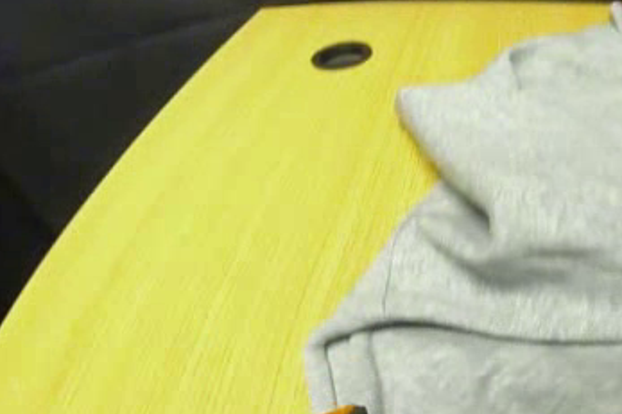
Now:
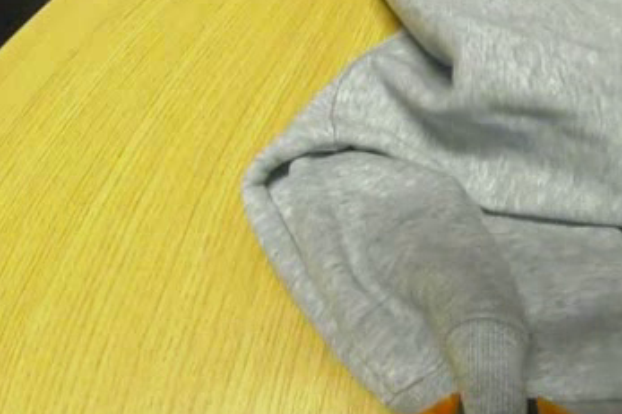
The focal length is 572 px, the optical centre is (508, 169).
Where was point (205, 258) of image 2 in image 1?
[299, 409]
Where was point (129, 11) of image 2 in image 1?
[189, 175]
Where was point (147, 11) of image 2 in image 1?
[206, 174]
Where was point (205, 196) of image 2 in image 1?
[290, 352]
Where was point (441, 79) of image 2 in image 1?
[482, 229]
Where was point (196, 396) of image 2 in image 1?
out of view
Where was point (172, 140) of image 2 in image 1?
[252, 302]
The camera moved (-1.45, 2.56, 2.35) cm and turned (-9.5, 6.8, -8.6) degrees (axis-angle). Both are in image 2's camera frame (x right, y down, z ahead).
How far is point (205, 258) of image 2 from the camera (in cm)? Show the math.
Match in image 1: (299, 409)
Lens distortion: too large to triangulate
Depth by eye: about 19.2 cm
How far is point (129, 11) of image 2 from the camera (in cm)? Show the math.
Match in image 1: (189, 175)
Lens distortion: too large to triangulate
Depth by eye: about 28.4 cm
